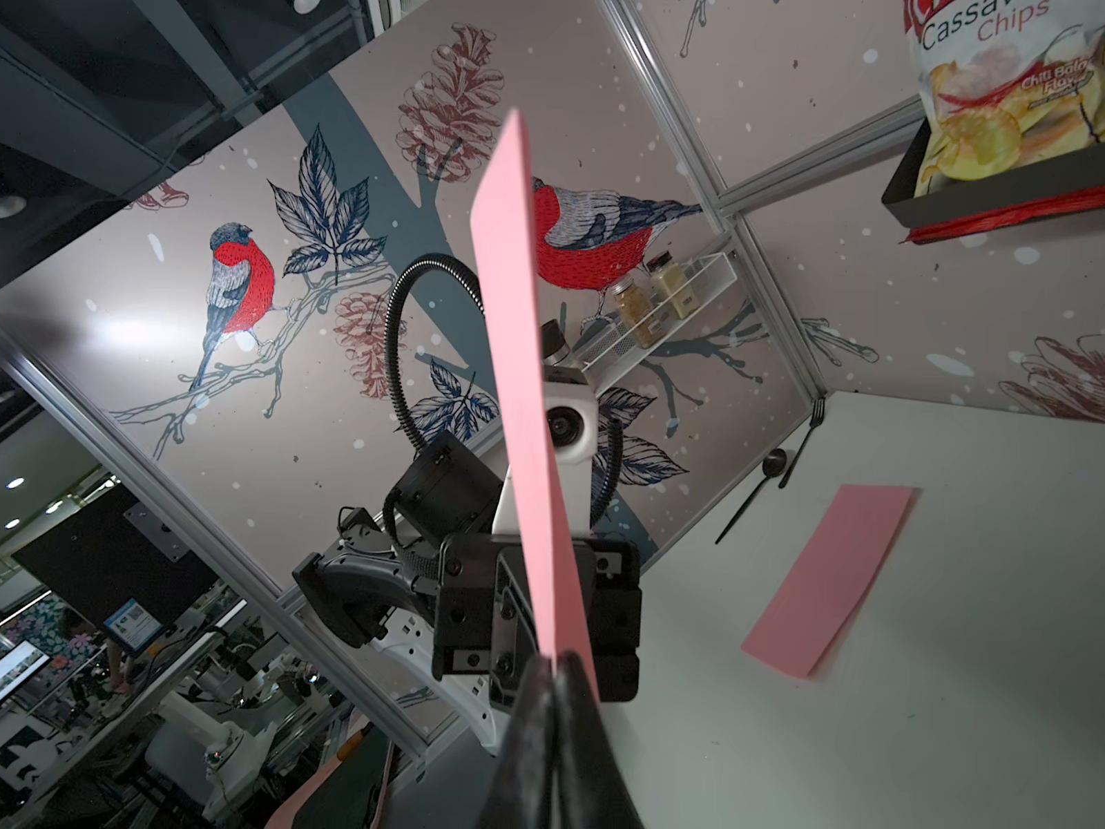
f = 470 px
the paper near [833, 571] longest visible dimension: 301 mm.
